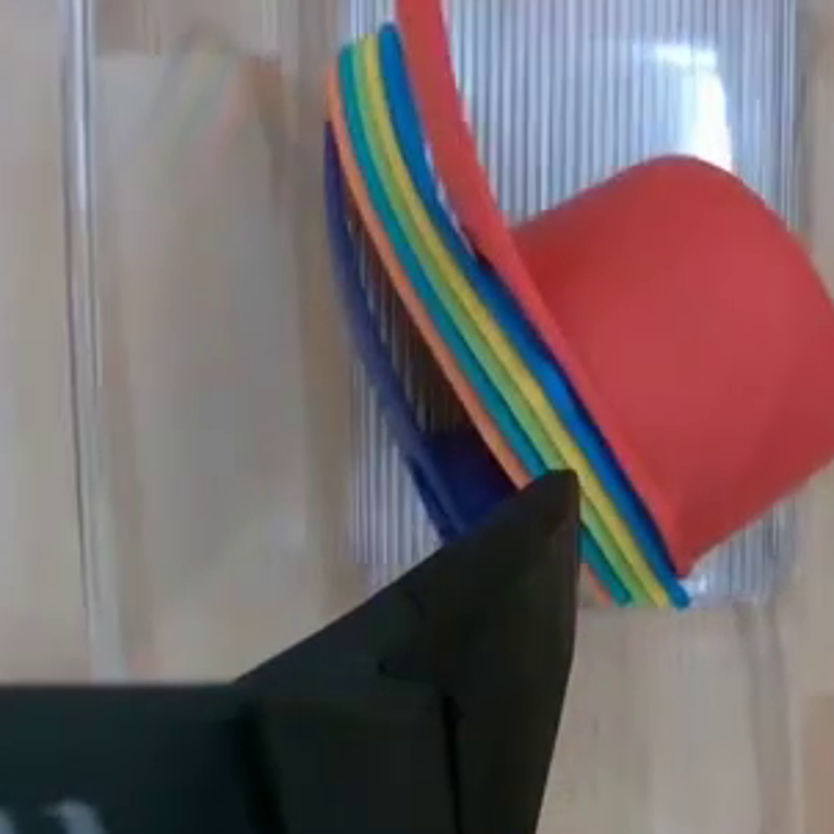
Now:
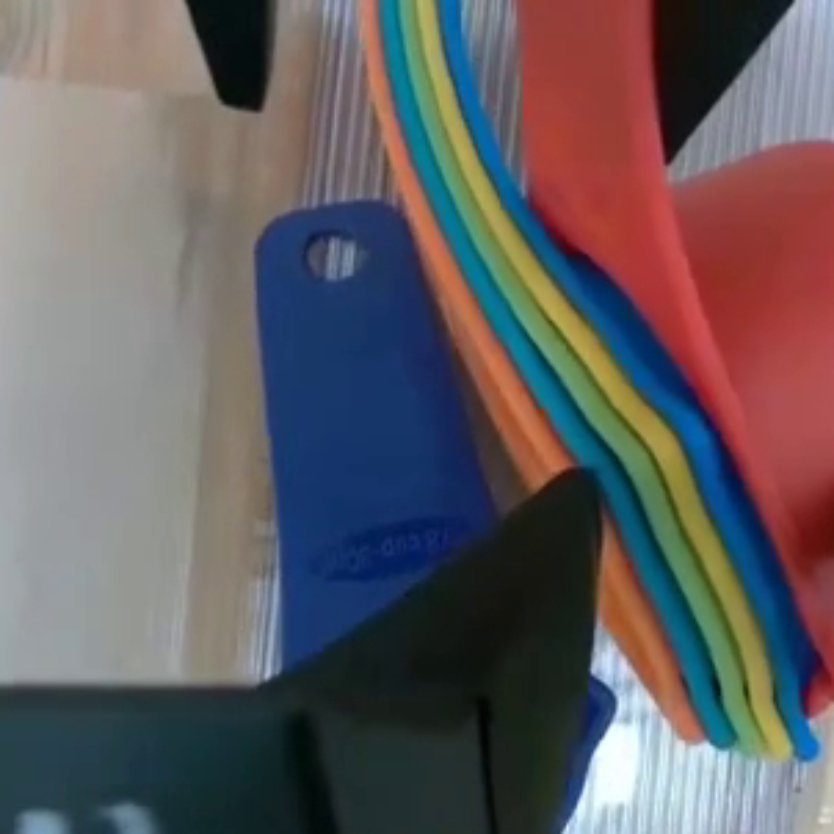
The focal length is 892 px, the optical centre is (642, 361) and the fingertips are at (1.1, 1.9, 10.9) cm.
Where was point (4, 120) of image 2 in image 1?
[145, 117]
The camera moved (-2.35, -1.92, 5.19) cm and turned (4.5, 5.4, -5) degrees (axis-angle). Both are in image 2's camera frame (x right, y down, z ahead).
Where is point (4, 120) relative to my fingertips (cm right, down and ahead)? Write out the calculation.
Match in image 1: (145, 117)
Lens distortion: small
With the camera's turn undone = (145, 117) rotated by (-4.5, -5.4, 5) degrees = (62, 132)
Disparity in x = 62 − 4 = 58 px
Pixels from centre = 62 − 642 = -580 px
Depth = (focal length × move right − pixels from centre × move ahead) ÷ disparity = (892 × (-2.35) − (-580) × 5.19) ÷ 58 = (-2096.2 − (-3010.2)) ÷ 58 = 914 ÷ 58 = 15.8 cm
Right of the camera ≈ -11.5 cm
Down from the camera ≈ -4.3 cm
From the fingertips = (right, down, depth) − fingertips = (-11.5, -4.3, 15.8) − (1.1, 1.9, 10.9) = (-12.6, -6.2, 4.9) cm
Between the fingers? no
